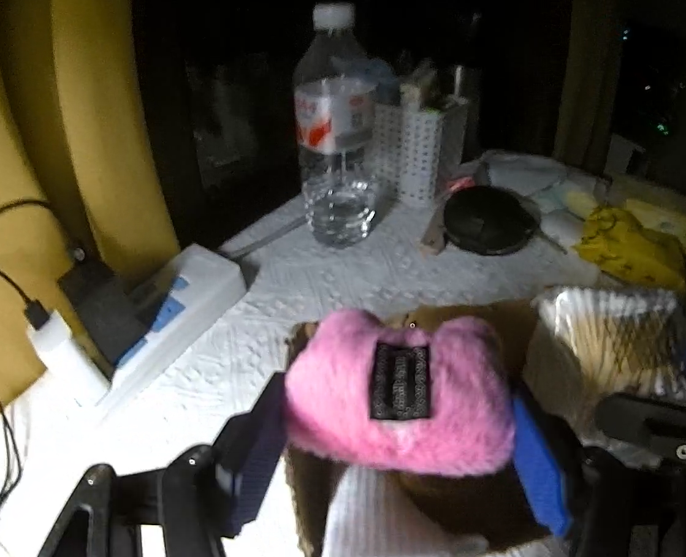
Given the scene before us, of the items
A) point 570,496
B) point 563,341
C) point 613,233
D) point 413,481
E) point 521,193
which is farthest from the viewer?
point 521,193

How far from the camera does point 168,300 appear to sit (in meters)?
0.285

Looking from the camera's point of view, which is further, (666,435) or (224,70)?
(224,70)

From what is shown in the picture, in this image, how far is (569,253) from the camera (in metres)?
0.349

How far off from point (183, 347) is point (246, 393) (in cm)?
6.8

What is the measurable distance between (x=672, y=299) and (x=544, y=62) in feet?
2.469

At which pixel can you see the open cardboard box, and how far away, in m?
[479, 505], 0.176 m

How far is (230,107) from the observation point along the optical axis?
1.606ft

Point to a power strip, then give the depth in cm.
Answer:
[176,314], 27.3 cm

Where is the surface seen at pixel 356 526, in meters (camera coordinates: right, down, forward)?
(0.002, 0.094, 0.121)

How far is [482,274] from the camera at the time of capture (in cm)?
33.4

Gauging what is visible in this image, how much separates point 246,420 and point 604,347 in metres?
0.130

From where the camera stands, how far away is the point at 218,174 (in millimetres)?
496

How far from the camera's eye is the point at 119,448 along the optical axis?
0.210m

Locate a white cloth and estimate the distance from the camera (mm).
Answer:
(379,522), 123 mm

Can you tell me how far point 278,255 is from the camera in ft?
1.198

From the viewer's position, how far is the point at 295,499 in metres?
0.135

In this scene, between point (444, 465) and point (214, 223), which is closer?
point (444, 465)

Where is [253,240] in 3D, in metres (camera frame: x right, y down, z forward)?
(-0.093, -0.039, 0.379)

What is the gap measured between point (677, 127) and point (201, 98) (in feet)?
6.755
